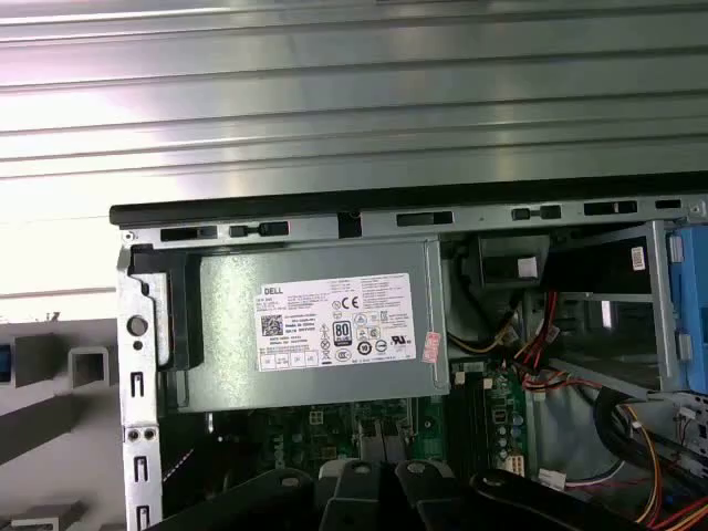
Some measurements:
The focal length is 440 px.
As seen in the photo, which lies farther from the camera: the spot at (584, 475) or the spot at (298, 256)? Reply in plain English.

The spot at (584, 475) sits farther back.

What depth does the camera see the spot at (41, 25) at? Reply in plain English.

I'd estimate 15.0 inches.

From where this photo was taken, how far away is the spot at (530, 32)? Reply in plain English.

Looks like 15.4 inches.

